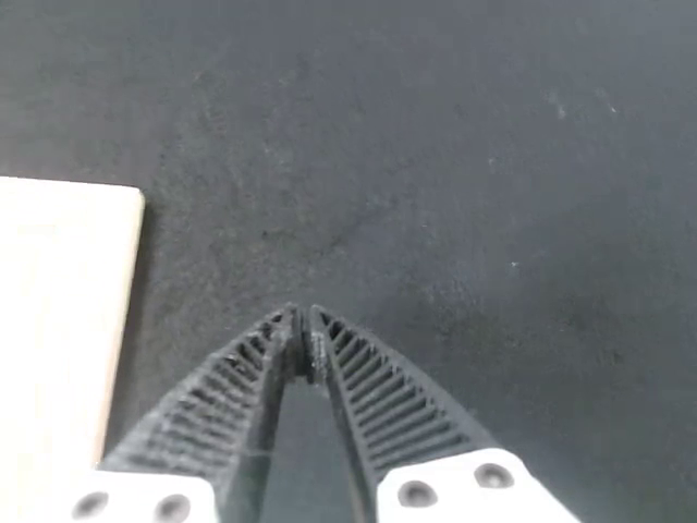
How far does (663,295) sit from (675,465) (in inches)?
2.55

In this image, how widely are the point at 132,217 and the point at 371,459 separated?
0.136m

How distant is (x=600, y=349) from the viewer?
7.49 inches

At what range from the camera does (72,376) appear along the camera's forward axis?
0.537 feet

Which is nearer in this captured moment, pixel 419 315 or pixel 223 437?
pixel 223 437

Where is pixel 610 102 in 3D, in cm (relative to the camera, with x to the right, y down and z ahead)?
(12.5, -7.1, 23.3)

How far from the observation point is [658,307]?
0.653ft

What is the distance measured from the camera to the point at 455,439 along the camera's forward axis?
0.088 meters

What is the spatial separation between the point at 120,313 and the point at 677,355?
209 millimetres

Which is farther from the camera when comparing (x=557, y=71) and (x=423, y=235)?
(x=557, y=71)

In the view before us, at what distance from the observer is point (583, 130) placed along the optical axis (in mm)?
225

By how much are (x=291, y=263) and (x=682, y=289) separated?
0.160 m

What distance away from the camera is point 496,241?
201 mm

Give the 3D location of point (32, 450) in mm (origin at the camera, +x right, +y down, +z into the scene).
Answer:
(-97, 62, 155)

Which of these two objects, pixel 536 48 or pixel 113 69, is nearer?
pixel 113 69

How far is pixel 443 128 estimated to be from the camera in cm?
21.7

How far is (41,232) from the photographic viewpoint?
0.179 m

